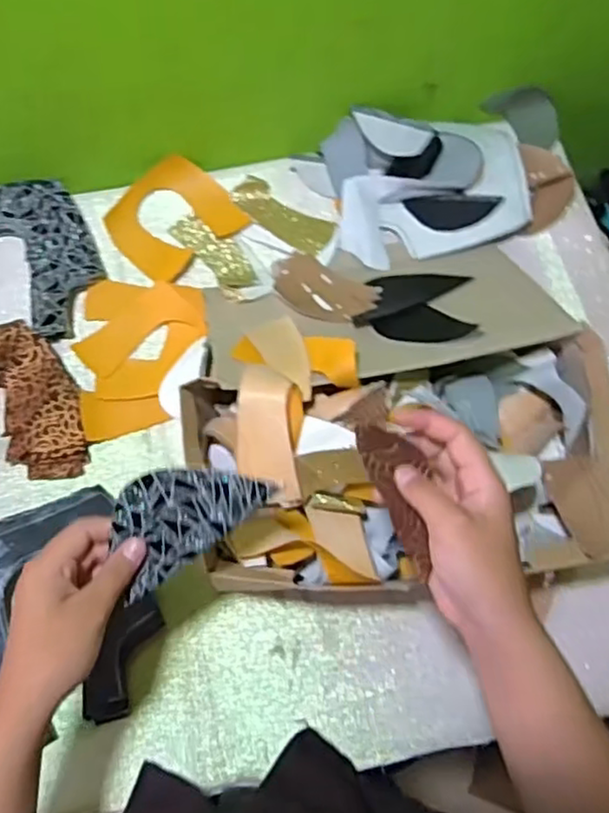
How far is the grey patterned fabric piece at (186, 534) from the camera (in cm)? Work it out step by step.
Edges: (125, 599), (272, 491)
True size ≈ 11.7 cm
Apparent size = sqrt((272 - 125)^2 + (599 - 491)^2) = 182 px
Focal length ≈ 680 px
Distance from the camera = focal length * true size / apparent size = 680 * 11.7 / 182 = 43.7 cm
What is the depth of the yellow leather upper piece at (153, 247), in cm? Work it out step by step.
Edges: (124, 257), (217, 183)
True size ≈ 12.9 cm
Apparent size = sqrt((217 - 124)^2 + (257 - 183)^2) = 119 px
Distance from the camera = focal length * true size / apparent size = 680 * 12.9 / 119 = 73.7 cm
